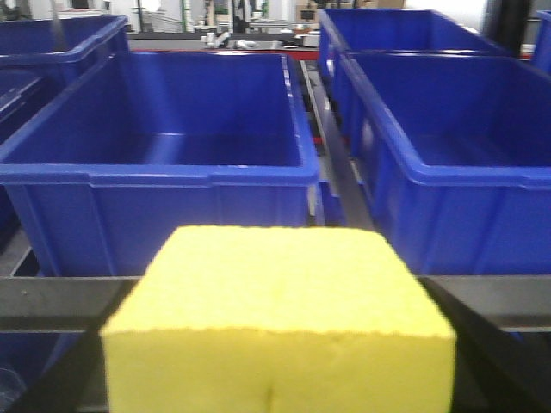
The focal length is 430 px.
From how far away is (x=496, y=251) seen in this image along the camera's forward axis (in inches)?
20.76

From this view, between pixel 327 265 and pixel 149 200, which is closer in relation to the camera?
pixel 327 265

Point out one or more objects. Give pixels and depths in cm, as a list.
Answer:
- steel shelf rail [52, 301]: 53.6 cm
- yellow foam block [275, 301]: 7.9 cm
- empty blue bin [164, 176]: 44.6 cm

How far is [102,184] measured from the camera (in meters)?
0.454

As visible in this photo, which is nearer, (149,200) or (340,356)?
(340,356)

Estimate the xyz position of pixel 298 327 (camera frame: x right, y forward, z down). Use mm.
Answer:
(4, 72, 23)

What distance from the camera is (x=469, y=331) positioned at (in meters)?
0.089

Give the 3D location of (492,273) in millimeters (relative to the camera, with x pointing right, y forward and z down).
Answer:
(278, 548, 103)

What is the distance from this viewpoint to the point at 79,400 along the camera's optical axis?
80mm

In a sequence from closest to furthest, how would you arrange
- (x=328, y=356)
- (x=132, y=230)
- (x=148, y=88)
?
(x=328, y=356), (x=132, y=230), (x=148, y=88)

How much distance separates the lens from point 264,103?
903 mm

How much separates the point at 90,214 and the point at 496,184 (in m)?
0.449

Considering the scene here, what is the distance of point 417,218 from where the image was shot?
1.663ft

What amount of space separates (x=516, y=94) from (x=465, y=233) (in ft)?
1.496

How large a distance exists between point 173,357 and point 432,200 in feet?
1.502

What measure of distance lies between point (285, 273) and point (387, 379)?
28 millimetres

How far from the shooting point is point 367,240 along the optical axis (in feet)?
0.349

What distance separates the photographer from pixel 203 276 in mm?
87
